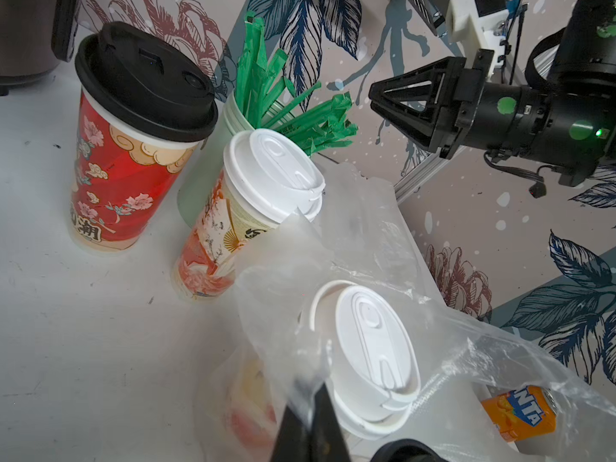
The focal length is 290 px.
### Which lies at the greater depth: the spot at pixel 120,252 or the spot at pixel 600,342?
The spot at pixel 600,342.

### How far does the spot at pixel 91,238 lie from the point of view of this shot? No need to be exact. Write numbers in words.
Ten inches.

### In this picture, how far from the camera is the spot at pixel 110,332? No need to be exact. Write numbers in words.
Ten inches.

